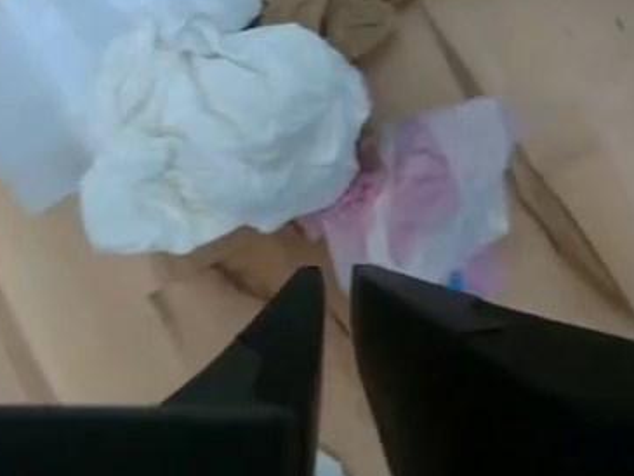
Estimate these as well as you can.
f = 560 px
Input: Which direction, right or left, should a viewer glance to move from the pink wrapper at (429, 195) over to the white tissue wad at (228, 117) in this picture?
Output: Left.
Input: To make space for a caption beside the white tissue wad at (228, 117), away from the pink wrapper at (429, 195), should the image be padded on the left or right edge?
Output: Left.
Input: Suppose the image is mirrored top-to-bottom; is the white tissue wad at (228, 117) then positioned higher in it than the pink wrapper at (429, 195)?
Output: No.
